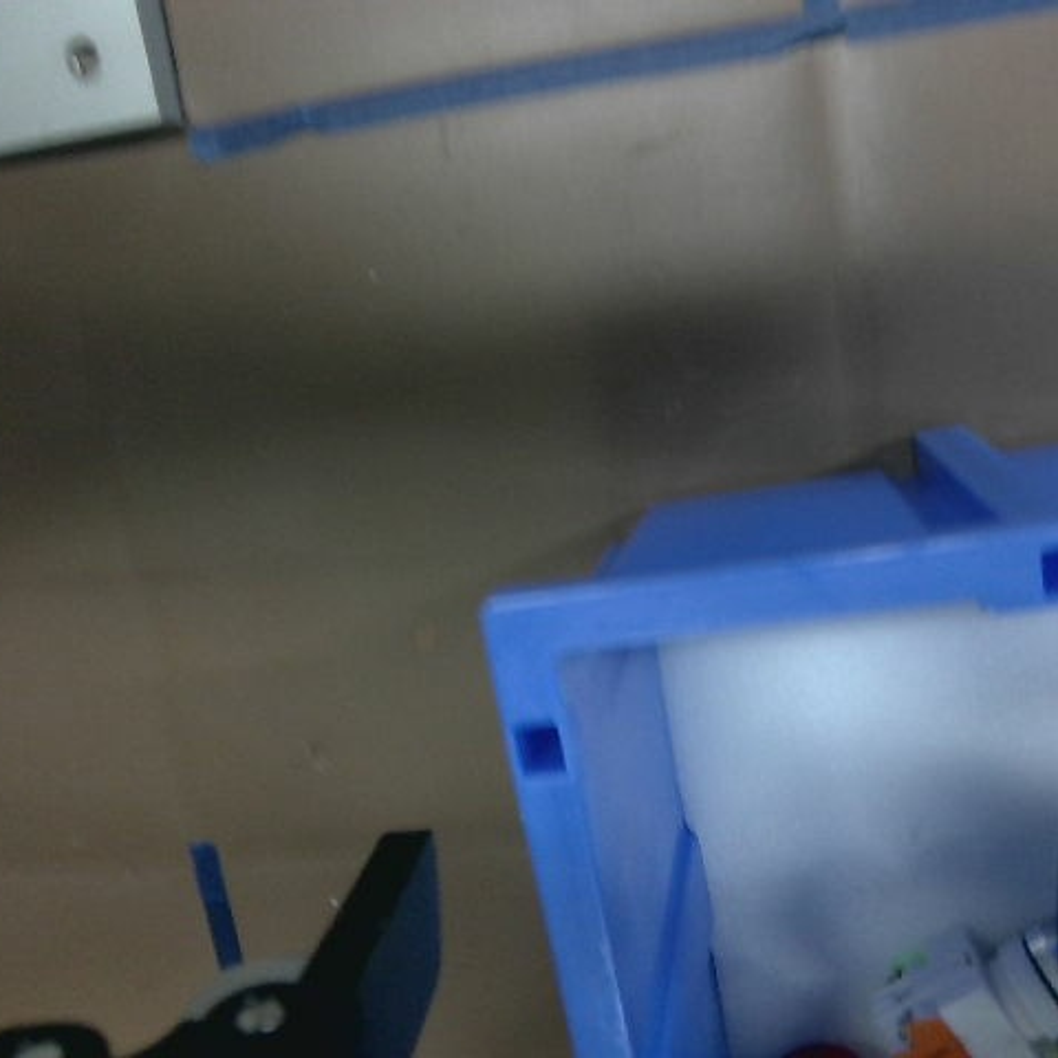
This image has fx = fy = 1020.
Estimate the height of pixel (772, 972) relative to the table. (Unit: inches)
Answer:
0.9 inches
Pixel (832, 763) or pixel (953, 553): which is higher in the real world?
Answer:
pixel (953, 553)
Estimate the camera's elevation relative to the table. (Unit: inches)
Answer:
11.9 inches
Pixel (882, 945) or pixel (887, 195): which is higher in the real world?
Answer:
pixel (882, 945)
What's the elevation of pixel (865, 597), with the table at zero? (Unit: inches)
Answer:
5.3 inches
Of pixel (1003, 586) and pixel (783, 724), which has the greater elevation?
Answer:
pixel (1003, 586)
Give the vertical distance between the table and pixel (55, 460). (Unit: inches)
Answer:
0.0 inches
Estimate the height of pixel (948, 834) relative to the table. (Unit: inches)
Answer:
0.9 inches
